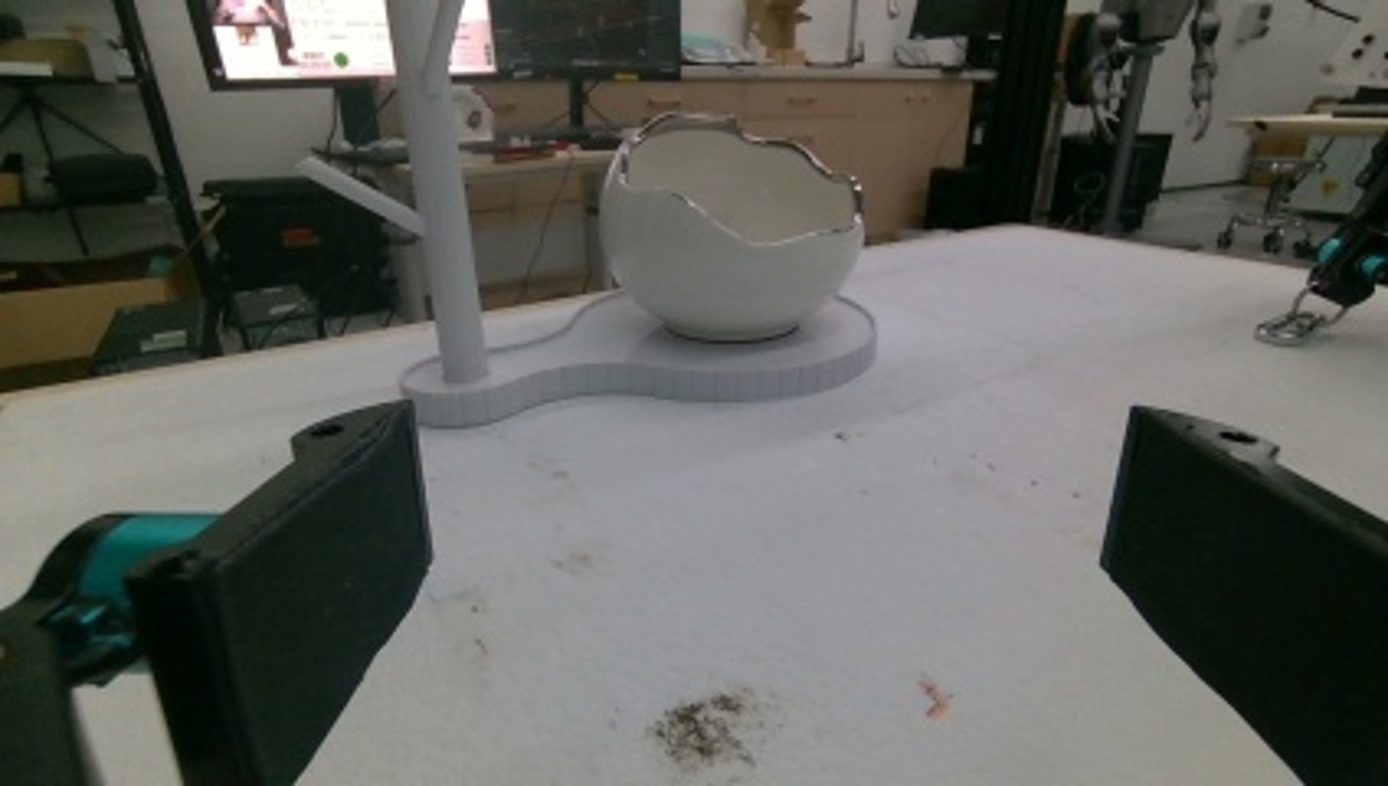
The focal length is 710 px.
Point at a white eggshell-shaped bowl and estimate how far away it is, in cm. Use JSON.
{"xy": [695, 253], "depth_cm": 32.0}
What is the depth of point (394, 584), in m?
0.084
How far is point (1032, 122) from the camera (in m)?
1.523
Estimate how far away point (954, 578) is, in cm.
21.1
